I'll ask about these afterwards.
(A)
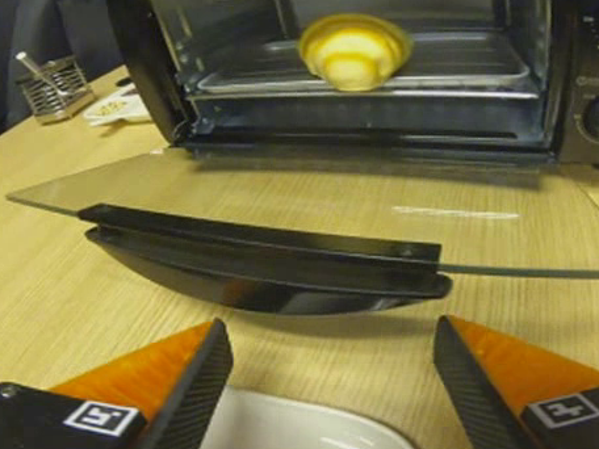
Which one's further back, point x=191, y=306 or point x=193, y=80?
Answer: point x=193, y=80
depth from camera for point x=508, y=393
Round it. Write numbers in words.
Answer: nine centimetres
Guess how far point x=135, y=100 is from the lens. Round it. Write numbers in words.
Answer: fifty-six centimetres
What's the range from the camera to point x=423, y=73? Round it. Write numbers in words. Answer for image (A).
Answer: twenty-five centimetres
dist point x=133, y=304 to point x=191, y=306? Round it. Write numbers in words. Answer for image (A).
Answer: four centimetres
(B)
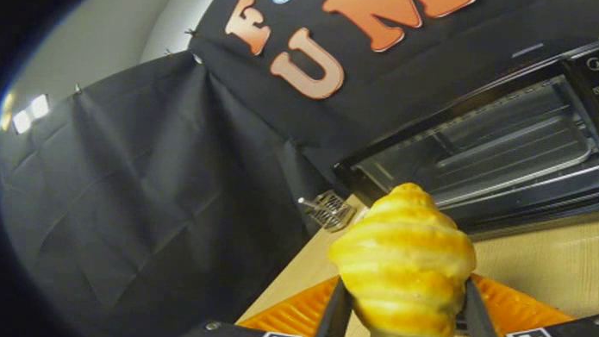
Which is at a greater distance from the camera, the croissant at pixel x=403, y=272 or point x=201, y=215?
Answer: point x=201, y=215
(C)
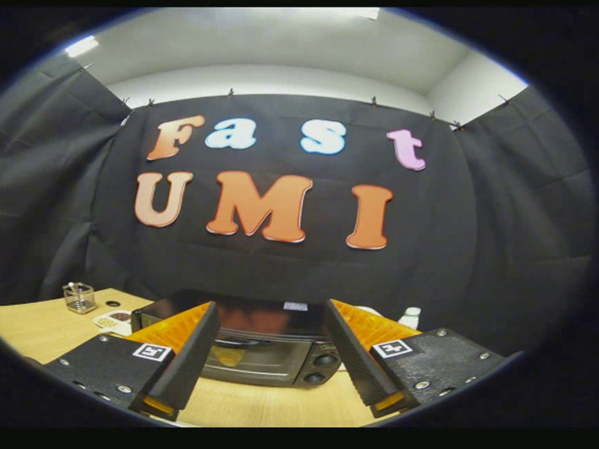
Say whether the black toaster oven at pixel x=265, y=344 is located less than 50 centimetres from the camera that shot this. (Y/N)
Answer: Y
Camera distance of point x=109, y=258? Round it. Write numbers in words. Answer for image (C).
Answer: eighty-nine centimetres
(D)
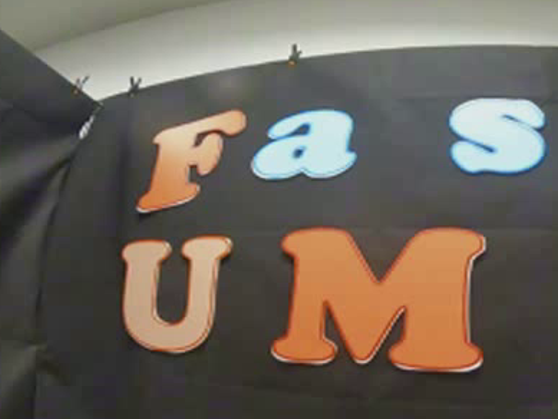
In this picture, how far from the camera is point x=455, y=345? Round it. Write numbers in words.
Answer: seventy-nine centimetres
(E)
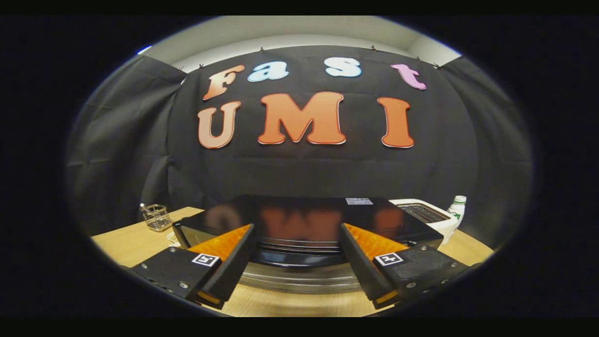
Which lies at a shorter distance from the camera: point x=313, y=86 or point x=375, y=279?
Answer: point x=375, y=279
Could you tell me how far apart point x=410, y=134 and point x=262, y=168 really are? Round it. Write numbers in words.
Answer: eighty-three centimetres
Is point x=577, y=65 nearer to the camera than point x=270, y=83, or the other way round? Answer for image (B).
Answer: point x=577, y=65
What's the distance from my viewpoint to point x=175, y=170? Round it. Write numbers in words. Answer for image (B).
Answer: one hundred eighteen centimetres
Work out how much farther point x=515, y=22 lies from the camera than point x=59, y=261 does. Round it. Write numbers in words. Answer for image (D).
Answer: sixty-nine centimetres
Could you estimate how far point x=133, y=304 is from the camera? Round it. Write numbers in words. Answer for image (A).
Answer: twenty-four centimetres
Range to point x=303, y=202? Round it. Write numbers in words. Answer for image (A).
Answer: twenty-nine centimetres
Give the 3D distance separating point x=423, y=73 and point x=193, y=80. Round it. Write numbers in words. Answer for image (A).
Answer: eighteen centimetres
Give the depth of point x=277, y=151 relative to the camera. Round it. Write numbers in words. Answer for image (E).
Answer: eighty-one centimetres
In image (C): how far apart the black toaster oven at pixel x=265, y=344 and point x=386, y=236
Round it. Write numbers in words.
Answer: seventy-nine centimetres
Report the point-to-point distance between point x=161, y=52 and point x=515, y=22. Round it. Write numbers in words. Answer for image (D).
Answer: one hundred ninety-one centimetres
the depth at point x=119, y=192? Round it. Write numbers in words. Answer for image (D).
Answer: one hundred thirty-six centimetres
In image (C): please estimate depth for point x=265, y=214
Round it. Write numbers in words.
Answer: ninety-four centimetres
